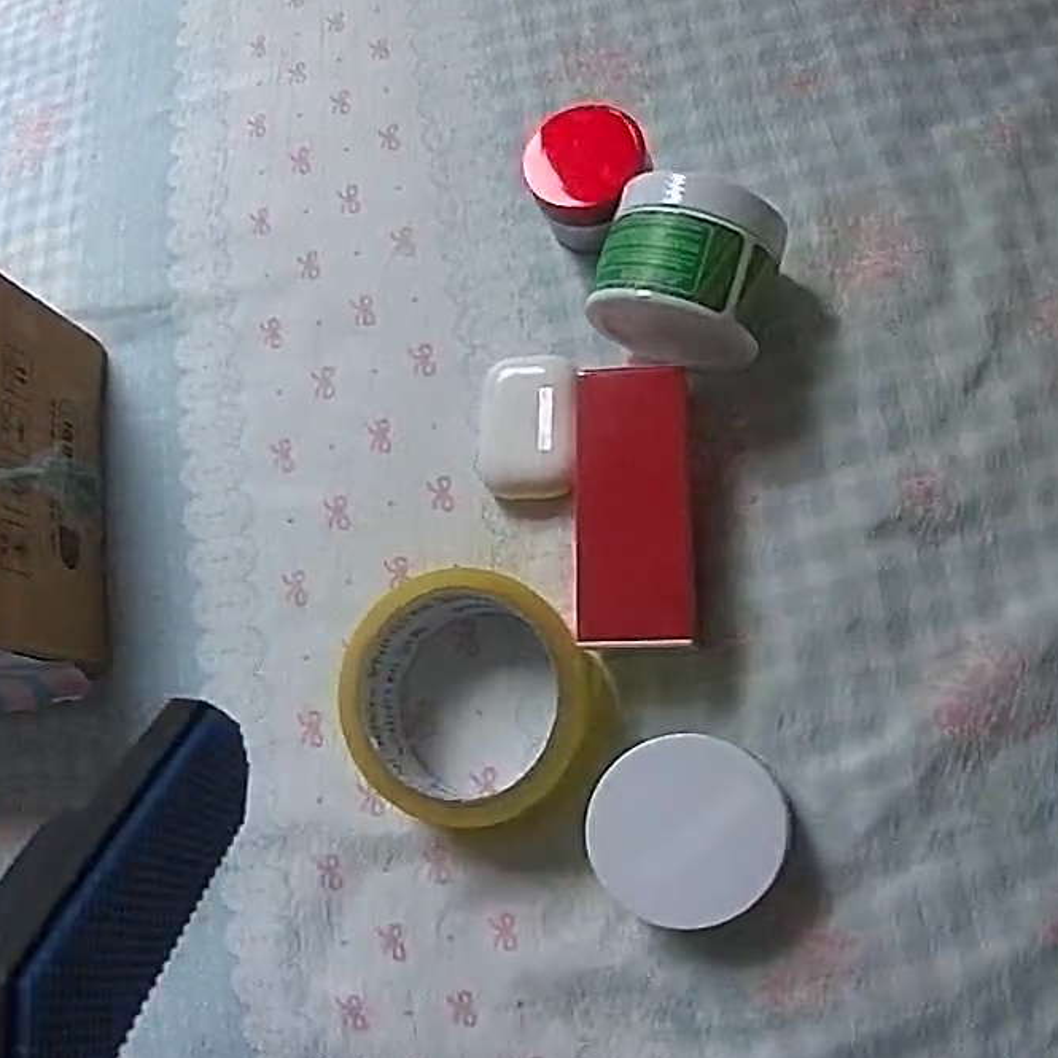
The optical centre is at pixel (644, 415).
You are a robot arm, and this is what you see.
1. Report x, y, z in cm for the yellow tape roll, relative to the camera, with axes x forward, y right, z down.
(37.6, -6.9, 11.1)
